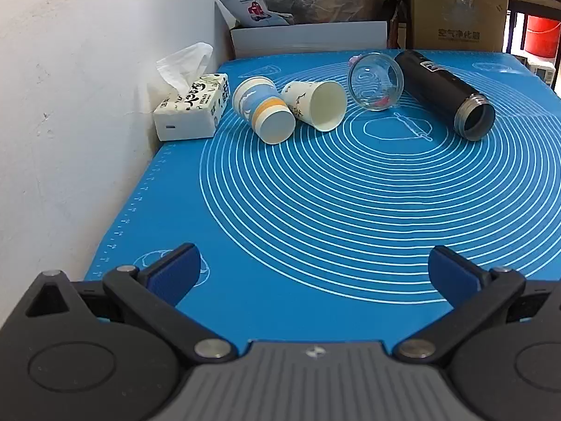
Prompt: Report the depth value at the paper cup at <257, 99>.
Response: about 0.45 meters

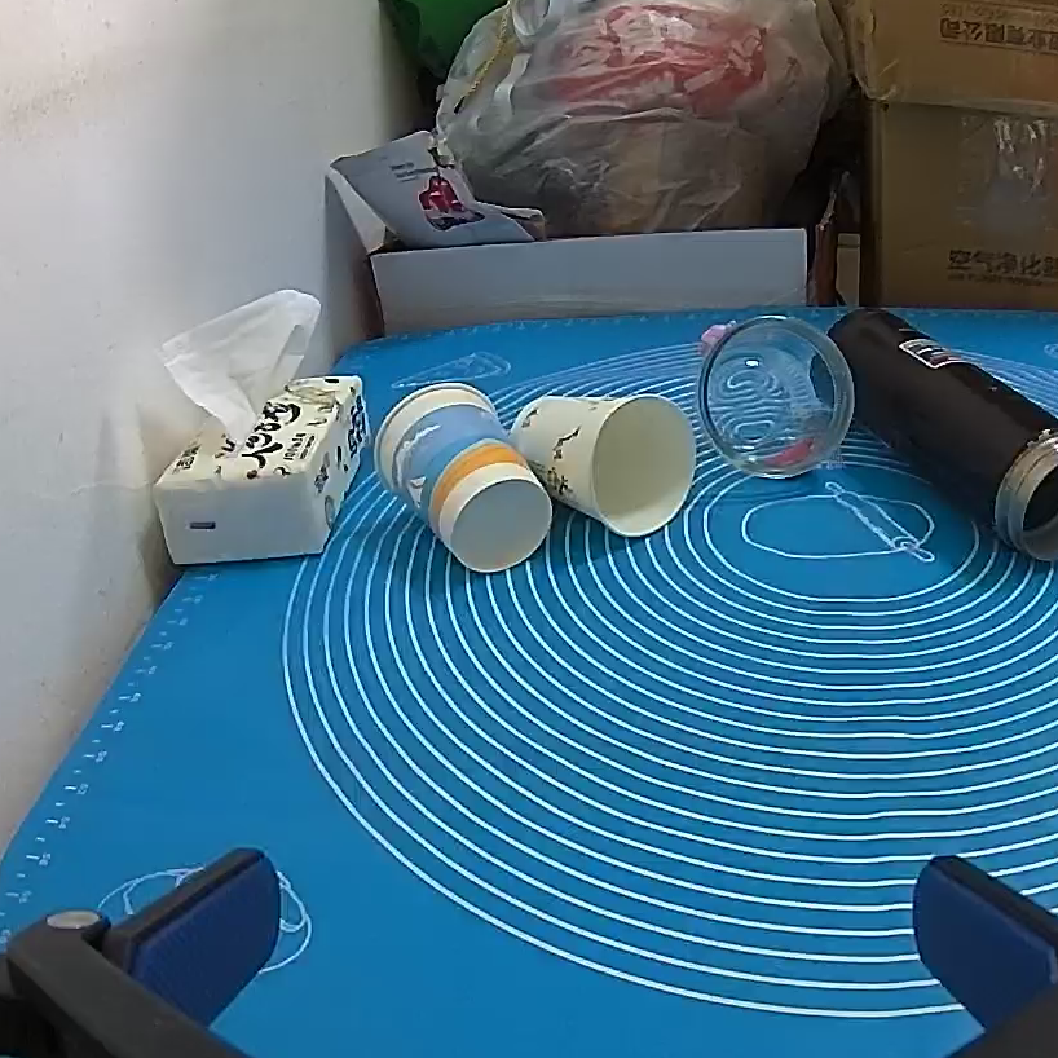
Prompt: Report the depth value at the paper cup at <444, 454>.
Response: about 0.45 meters

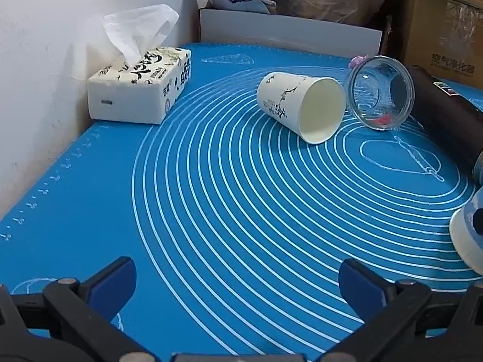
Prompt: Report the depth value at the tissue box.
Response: about 0.34 meters

